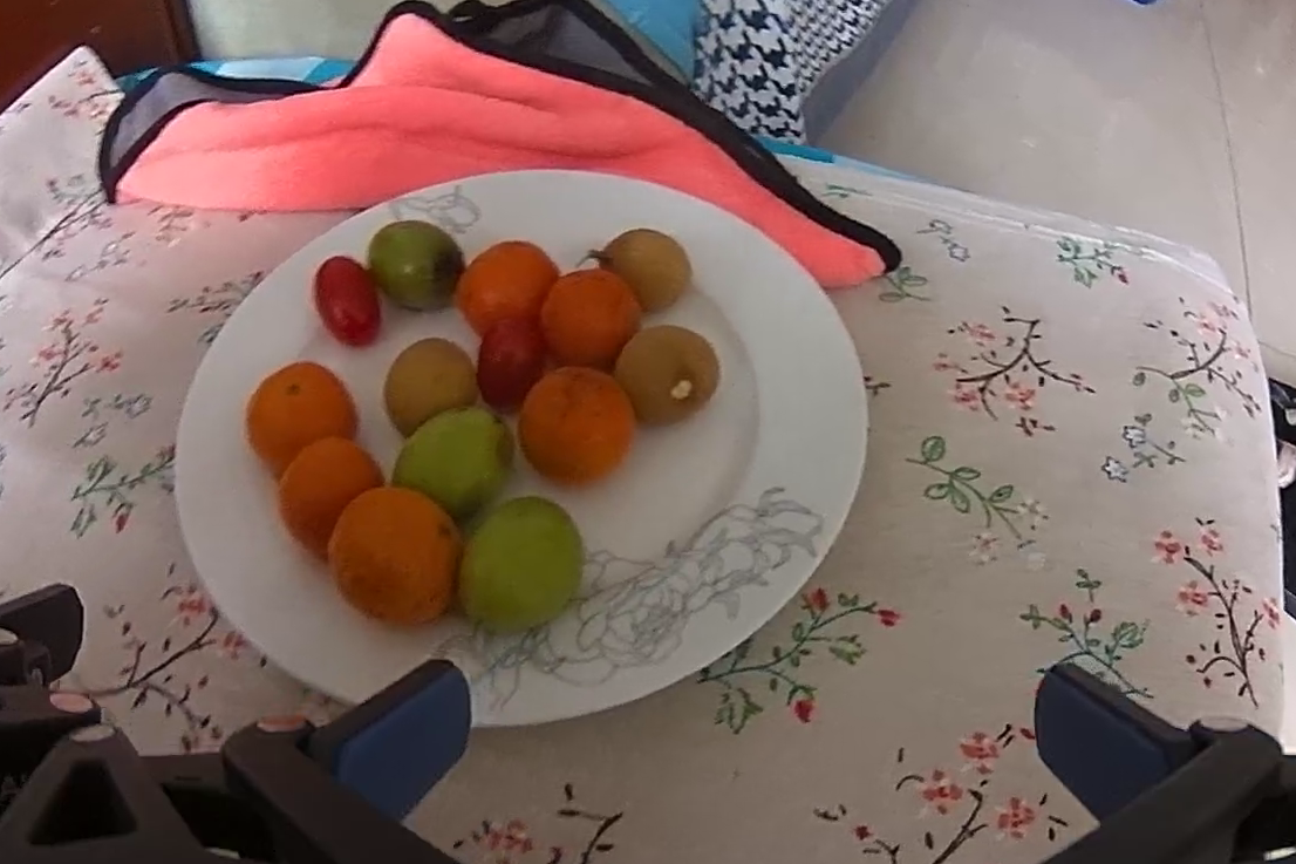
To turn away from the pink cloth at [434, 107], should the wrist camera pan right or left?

Right.

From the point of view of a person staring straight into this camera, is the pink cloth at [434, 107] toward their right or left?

Right.

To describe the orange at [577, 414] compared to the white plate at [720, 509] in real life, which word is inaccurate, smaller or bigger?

Bigger.

